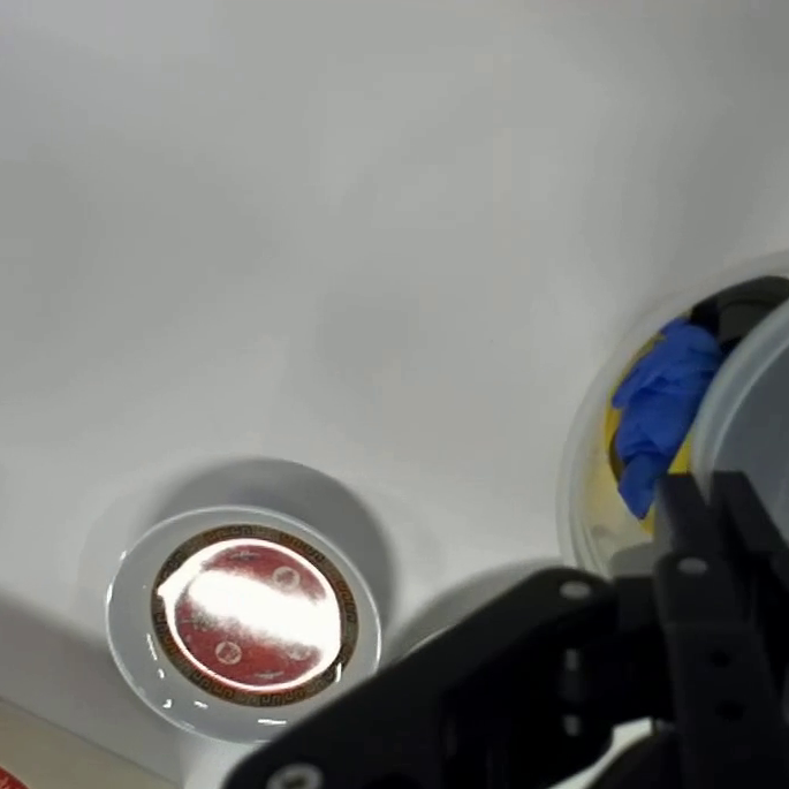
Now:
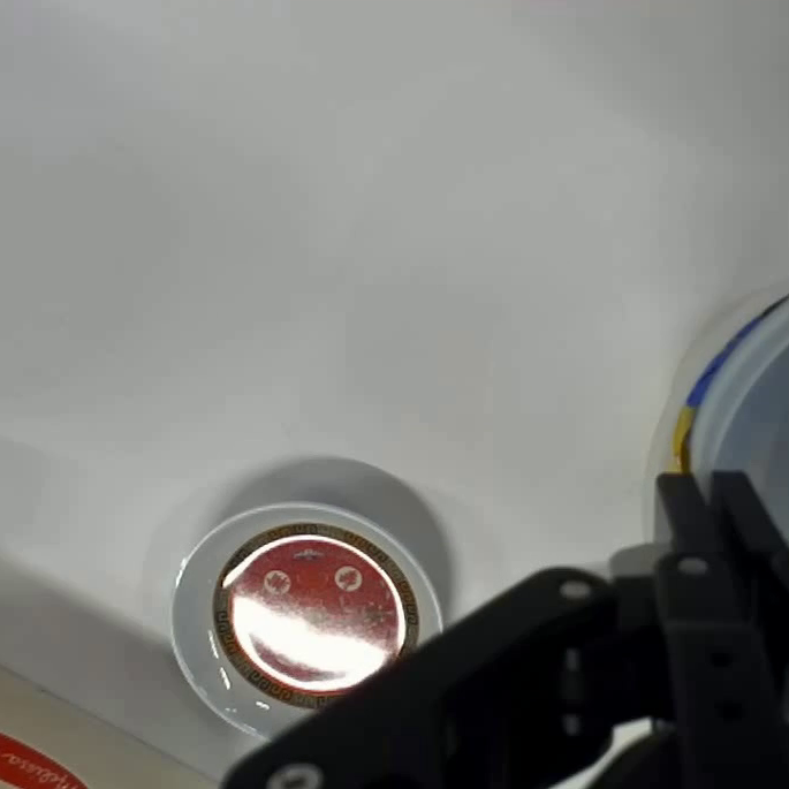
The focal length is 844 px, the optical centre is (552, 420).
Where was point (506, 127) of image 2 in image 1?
[431, 127]
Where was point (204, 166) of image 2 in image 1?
[124, 168]
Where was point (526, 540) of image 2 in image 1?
[464, 539]
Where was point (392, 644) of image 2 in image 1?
[331, 642]
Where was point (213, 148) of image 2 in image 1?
[133, 149]
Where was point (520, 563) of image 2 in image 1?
[458, 563]
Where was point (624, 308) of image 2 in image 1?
[555, 308]
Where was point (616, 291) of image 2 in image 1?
[547, 292]
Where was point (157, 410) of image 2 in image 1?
[87, 414]
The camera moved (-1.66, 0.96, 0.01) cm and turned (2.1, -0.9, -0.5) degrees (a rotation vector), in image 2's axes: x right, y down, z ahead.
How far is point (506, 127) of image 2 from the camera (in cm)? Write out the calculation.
Same point in image 1: (431, 127)
Lens distortion: small
With the camera's turn undone = (431, 127) rotated by (-2.1, 0.9, 0.5) degrees = (448, 161)
Disparity in x = 448 - 506 = -58 px
Pixels from centre = 448 - 552 = -104 px
Depth = (focal length * move right - pixels from centre * move ahead) / disparity = (844 * (-1.66) - (-104) * 0.01) / (-58) = (-1401.04 - (-1.04)) / (-58) = -1400 / (-58) = 24.1 cm
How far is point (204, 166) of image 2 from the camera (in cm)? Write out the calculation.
Same point in image 1: (124, 168)
Lens distortion: small
With the camera's turn undone = (124, 168) rotated by (-2.1, 0.9, 0.5) degrees = (147, 200)
Disparity in x = 147 - 204 = -57 px
Pixels from centre = 147 - 552 = -405 px
Depth = (focal length * move right - pixels from centre * move ahead) / disparity = (844 * (-1.66) - (-405) * 0.01) / (-57) = (-1401.04 - (-4.05)) / (-57) = -1396.99 / (-57) = 24.5 cm
